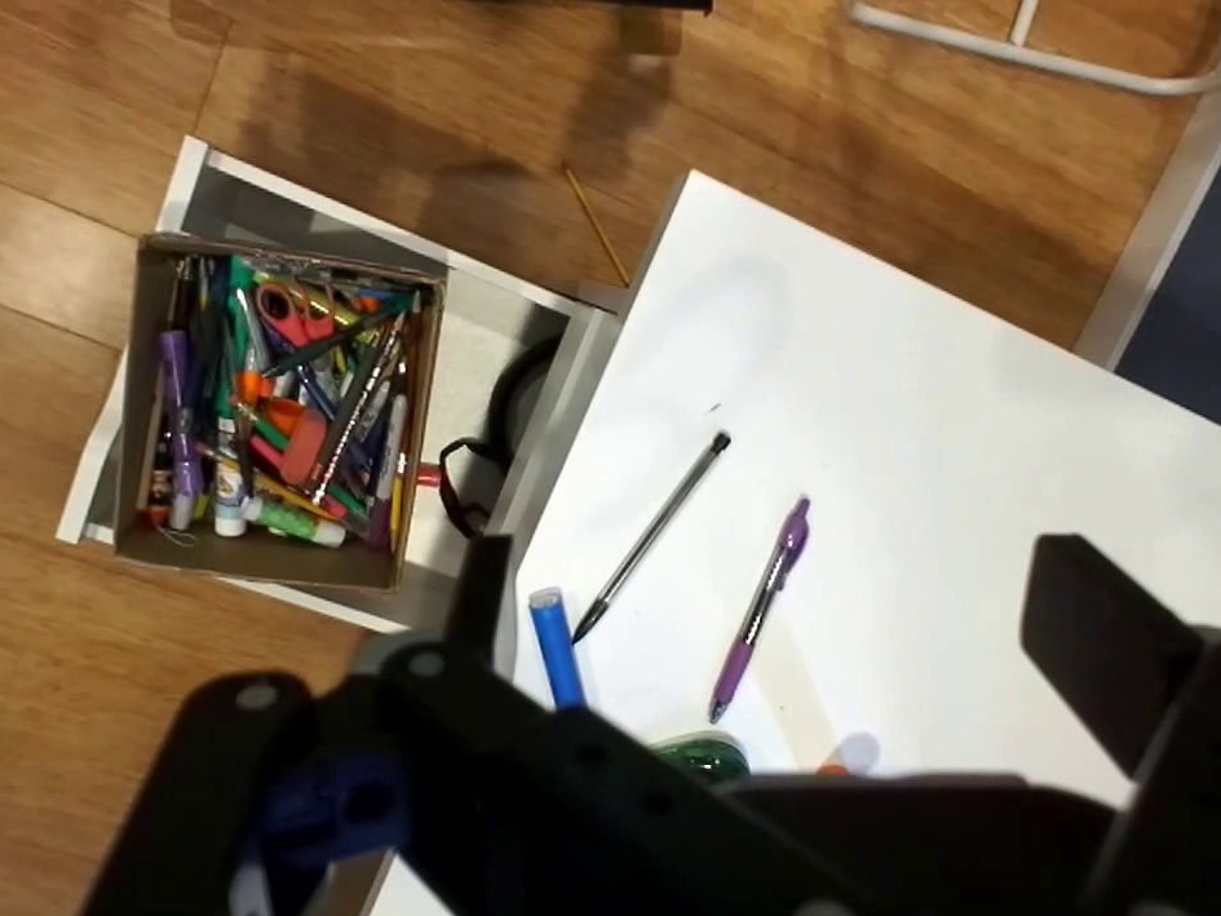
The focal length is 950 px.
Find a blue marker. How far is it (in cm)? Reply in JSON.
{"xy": [549, 598], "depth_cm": 53.1}
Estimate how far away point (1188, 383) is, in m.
1.147
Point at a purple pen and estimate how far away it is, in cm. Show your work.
Position in the image: (796, 531)
Opposite edges: (714, 722), (808, 500)
Span in pixels = √((808 − 714)² + (722 − 500)²) = 241 px
Physical span ≈ 14.2 cm
Depth = focal length × physical span ÷ span in pixels = 950 × 14.2 ÷ 241 = 56.0 cm
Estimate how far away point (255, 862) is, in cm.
8.5
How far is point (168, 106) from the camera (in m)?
1.128
